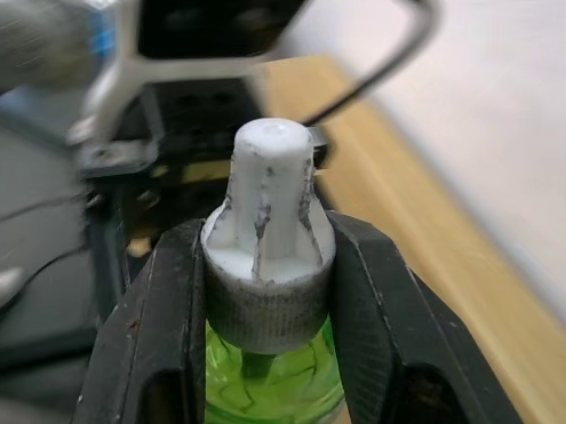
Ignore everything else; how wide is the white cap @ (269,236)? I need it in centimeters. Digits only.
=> 2.4
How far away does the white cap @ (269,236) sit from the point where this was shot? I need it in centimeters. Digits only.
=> 7.6
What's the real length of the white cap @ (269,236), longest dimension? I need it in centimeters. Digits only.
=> 4.4
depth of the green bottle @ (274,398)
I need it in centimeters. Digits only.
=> 9.9
